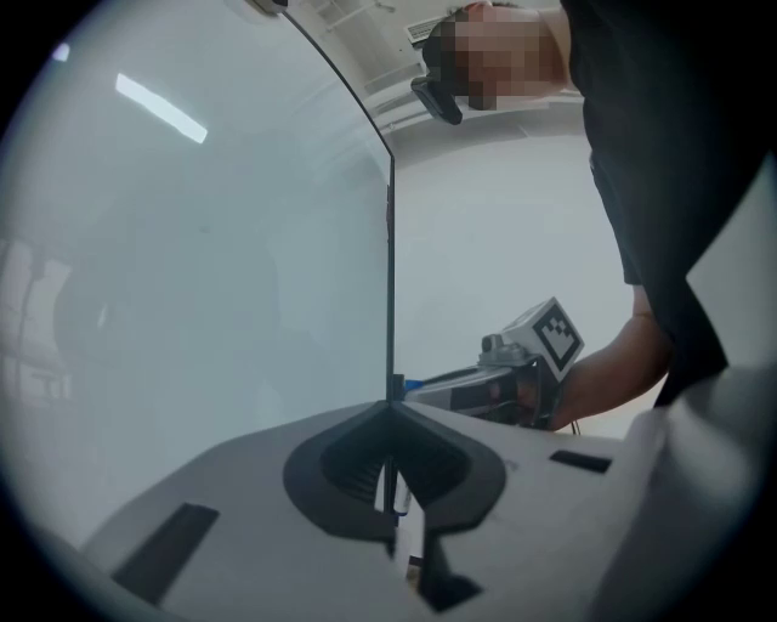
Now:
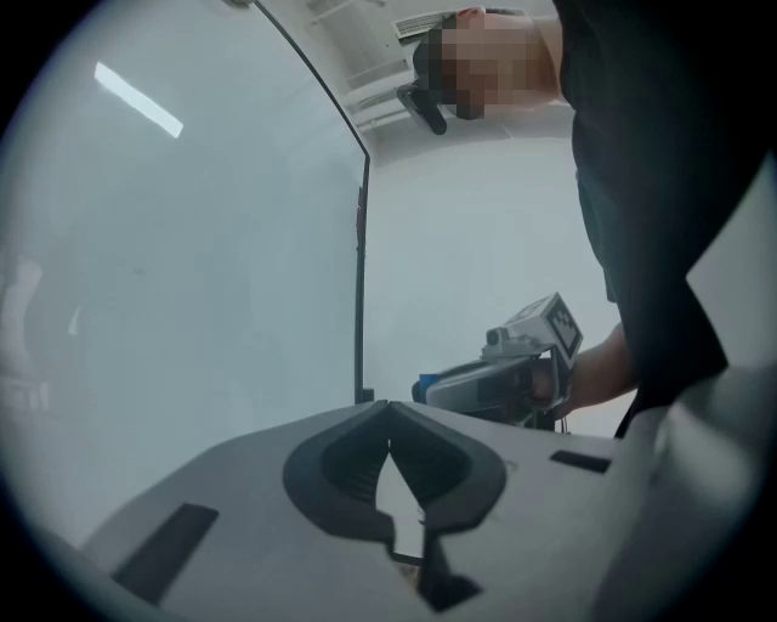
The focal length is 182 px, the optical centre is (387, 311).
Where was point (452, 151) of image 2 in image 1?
[469, 148]
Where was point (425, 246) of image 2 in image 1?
[446, 240]
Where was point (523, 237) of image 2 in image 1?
[544, 230]
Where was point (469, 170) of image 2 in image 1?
[487, 166]
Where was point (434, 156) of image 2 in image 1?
[451, 153]
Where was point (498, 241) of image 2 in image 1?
[519, 234]
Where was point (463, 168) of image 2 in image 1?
[480, 164]
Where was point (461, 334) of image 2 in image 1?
[484, 326]
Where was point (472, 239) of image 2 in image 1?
[493, 233]
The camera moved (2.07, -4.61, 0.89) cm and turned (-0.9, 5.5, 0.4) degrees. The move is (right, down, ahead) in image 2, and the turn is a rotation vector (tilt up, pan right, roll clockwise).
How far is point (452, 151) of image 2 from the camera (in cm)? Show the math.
Same point in image 1: (469, 148)
Lens distortion: too large to triangulate
Estimated depth ≈ 95.3 cm
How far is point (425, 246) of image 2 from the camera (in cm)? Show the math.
Same point in image 1: (446, 240)
Lens distortion: small
With the camera's turn undone = (446, 240) rotated by (0.9, -5.5, -0.4) degrees = (427, 238)
Parallax in y = 238 - 246 = -8 px, too small to triangulate
Estimated depth ≈ 85.6 cm
